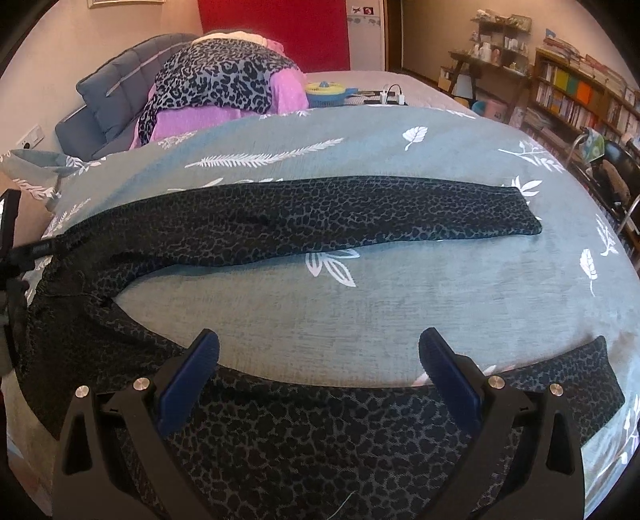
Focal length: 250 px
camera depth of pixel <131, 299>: 23.8 centimeters.
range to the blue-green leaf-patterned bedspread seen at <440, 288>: 22.5 centimeters.
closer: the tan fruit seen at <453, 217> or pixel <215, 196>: Tan fruit not visible.
